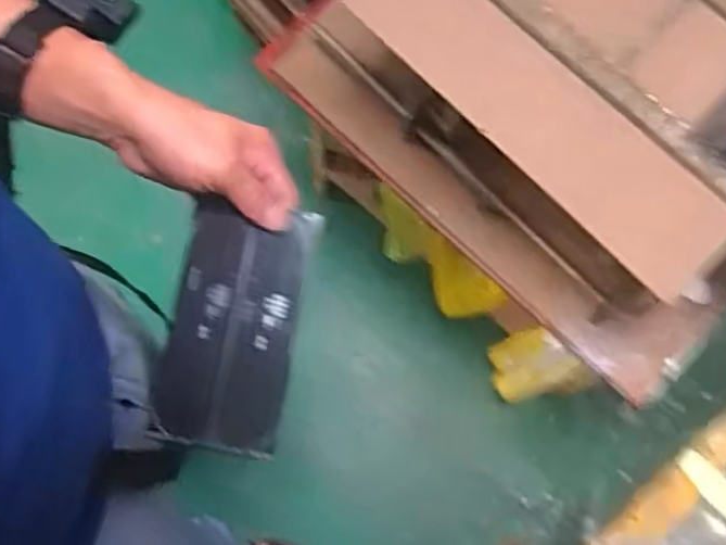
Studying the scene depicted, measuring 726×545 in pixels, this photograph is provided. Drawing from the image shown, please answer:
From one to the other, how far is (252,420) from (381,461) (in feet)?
3.36

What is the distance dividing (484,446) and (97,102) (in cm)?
113.5

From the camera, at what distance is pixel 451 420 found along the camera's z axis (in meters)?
1.48

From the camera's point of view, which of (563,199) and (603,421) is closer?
(563,199)

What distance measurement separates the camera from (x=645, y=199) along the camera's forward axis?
27.90 inches

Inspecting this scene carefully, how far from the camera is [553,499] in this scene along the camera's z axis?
1.39 m

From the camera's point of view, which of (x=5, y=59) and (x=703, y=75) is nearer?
(x=5, y=59)

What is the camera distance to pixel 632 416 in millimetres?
1426

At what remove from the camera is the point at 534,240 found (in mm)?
925

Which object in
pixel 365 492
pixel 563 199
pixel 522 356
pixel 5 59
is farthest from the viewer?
pixel 365 492

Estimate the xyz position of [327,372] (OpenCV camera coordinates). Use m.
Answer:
(-0.073, 0.204, 1.551)

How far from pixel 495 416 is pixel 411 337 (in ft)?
0.73

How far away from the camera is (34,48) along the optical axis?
0.46 meters

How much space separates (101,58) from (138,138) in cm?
5.3

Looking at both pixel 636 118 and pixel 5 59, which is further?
pixel 636 118

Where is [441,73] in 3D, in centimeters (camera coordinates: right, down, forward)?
(7.7, -19.6, 75.4)

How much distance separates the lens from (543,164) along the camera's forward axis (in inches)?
28.38

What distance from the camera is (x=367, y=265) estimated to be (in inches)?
60.71

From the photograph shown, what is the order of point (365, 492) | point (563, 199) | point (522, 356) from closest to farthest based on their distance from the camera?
1. point (563, 199)
2. point (522, 356)
3. point (365, 492)

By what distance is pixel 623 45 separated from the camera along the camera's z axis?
811 mm

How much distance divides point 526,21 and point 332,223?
33.21 inches

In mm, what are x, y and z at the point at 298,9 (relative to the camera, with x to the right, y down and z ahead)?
(-92, -378, 1099)

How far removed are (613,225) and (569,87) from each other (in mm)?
146
